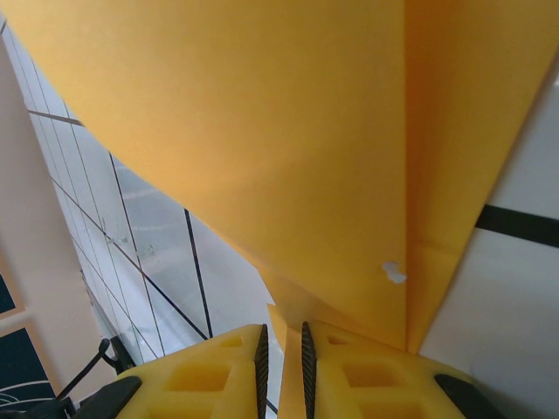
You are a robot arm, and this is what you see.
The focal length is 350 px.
Looking at the paper located at [262, 131] and the spot at [15, 205], what sits nearer the lens is the paper located at [262, 131].
Looking at the spot at [26, 315] and the spot at [404, 376], what sits nearer the lens is the spot at [404, 376].
Looking at the spot at [139, 356] and the spot at [90, 183], what sits nearer the lens is the spot at [90, 183].
